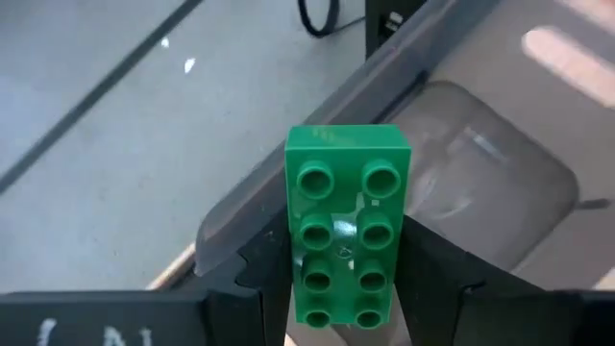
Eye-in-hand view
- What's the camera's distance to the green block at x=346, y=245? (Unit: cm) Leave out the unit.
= 9.0
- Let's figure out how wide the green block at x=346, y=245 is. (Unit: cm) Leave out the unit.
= 3.1
